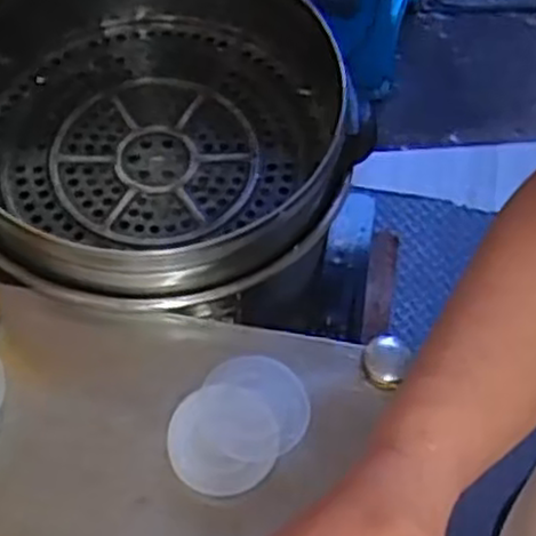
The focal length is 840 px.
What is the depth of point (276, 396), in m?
0.619
